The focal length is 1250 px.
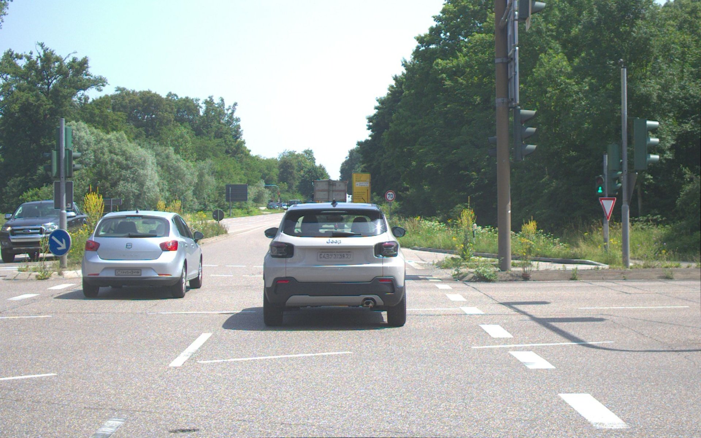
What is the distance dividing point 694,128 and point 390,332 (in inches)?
1498

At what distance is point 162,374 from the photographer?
11205 mm

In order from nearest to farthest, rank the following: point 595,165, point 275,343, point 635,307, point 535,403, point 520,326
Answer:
point 535,403 → point 275,343 → point 520,326 → point 635,307 → point 595,165

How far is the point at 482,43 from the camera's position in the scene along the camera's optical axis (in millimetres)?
59670

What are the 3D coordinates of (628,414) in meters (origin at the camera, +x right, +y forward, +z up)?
(2.00, 8.95, -1.42)

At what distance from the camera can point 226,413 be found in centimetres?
905

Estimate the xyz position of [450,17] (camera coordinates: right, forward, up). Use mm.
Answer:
(5872, 72014, 11261)

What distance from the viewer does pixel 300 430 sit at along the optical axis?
8.35 meters

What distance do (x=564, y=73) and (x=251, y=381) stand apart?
43974mm

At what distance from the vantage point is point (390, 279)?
47.8 feet

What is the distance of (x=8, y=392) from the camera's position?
10084 millimetres

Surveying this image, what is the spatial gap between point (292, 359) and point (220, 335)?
2.46 metres

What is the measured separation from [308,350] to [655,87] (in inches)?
1484

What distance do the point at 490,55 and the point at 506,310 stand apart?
42.7m

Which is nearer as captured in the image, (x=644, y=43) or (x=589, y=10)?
(x=644, y=43)

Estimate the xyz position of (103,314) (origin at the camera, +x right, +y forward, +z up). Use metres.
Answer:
(-3.38, 17.26, -1.38)

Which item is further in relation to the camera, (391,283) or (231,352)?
(391,283)

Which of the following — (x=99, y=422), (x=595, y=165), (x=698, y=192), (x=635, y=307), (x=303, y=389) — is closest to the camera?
(x=99, y=422)

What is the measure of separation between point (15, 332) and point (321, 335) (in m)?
3.65

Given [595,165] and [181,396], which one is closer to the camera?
[181,396]

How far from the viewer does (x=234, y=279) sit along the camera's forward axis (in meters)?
26.1

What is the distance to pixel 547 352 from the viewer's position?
13.0 metres

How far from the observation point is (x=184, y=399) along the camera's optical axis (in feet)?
32.0
